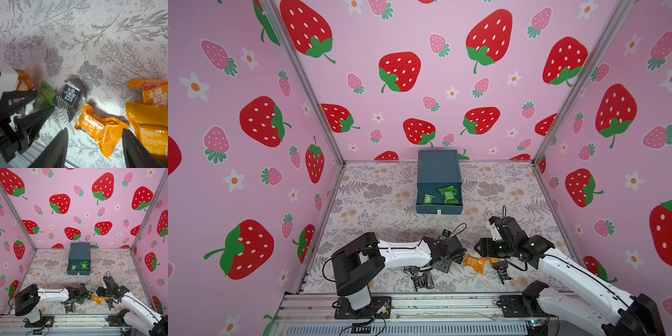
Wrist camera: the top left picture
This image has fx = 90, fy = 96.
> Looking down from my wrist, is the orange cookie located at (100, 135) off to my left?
nope
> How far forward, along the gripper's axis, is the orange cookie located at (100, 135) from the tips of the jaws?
45 millimetres from the fingertips.
